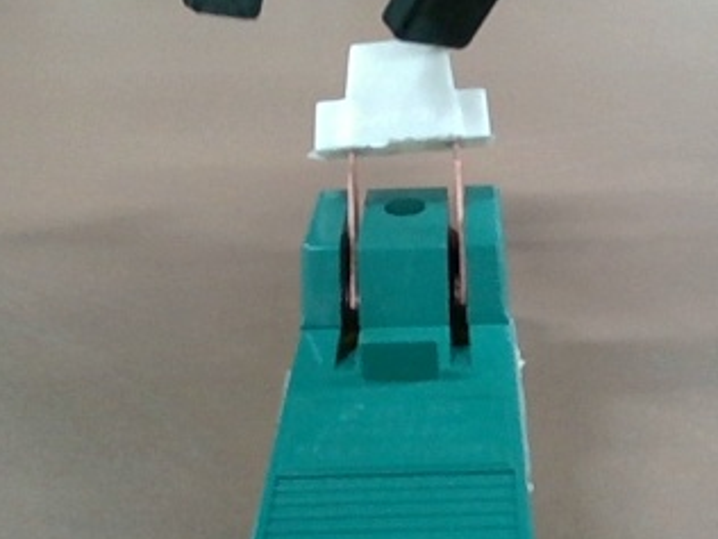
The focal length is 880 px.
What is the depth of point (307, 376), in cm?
16.4
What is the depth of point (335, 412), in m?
0.155
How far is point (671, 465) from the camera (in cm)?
18.9
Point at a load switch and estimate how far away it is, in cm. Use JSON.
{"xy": [389, 476], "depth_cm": 14.0}
